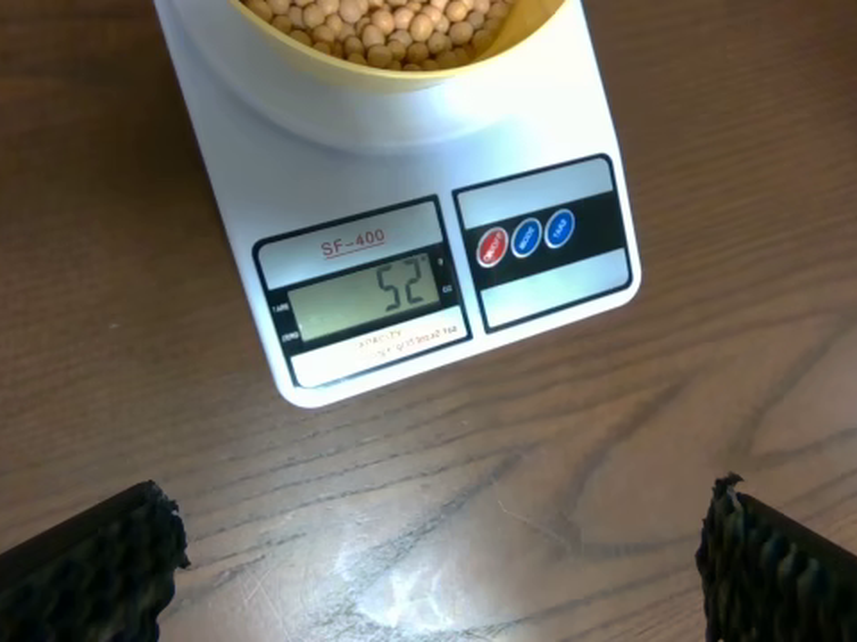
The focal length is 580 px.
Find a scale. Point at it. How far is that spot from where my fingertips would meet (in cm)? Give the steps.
Where the fingertips would meet: at (441, 526), depth ~ 9.5 cm
Scale: at (427, 213), depth ~ 21.0 cm
Ahead = object depth - fingertip depth = 21.0 - 9.5 = 11.5 cm
Right of the fingertips ~ -0.6 cm
Down from the fingertips ~ -7.3 cm
Distance = sqrt(ahead**2 + right**2 + down**2) = sqrt(11.5**2 + (-0.6)**2 + (-7.3)**2) = 13.6 cm
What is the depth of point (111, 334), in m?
0.202
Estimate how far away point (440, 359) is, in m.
0.218
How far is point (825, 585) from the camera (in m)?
0.072
